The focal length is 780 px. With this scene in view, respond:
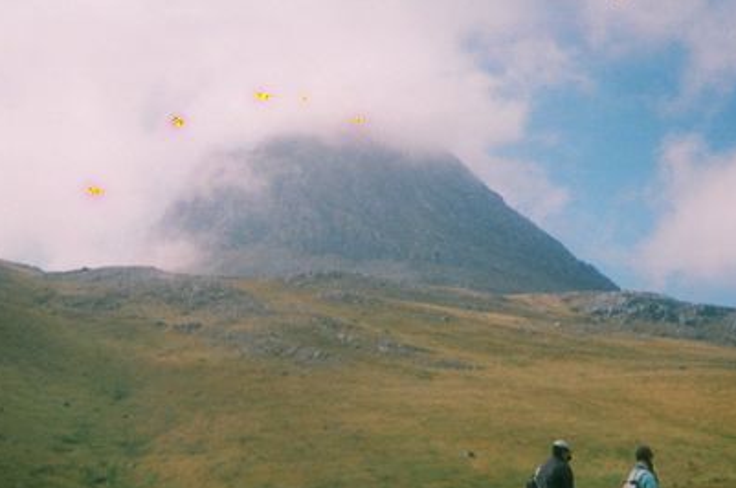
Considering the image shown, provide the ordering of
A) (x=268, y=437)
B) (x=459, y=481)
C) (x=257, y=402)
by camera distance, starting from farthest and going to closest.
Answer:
1. (x=257, y=402)
2. (x=268, y=437)
3. (x=459, y=481)

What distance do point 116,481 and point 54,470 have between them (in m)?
4.72

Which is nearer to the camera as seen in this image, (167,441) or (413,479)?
(413,479)

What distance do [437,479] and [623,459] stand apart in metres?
16.0

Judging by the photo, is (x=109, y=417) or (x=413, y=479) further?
(x=109, y=417)

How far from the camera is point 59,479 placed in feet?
186

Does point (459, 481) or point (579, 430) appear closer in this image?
point (459, 481)

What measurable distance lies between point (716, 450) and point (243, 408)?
43.8 metres

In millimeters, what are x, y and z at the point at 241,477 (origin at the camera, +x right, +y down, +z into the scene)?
(-9343, 17377, 58448)

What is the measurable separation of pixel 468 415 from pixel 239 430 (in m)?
21.8

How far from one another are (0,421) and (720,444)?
61.2 meters

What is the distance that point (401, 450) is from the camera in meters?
64.2

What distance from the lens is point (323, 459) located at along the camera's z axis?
62.4 meters

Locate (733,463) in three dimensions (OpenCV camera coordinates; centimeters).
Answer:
(2824, 1696, 5925)

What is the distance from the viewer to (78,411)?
77403 mm

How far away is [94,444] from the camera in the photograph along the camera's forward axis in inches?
2653

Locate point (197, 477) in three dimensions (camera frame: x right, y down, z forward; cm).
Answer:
(-1263, 1740, 5868)

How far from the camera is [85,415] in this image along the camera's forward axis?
251ft

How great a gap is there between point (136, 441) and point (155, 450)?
376 cm

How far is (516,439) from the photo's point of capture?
66.9 metres

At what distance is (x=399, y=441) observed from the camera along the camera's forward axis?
66.9 metres

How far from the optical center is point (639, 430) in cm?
6994

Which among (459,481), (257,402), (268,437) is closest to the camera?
(459,481)
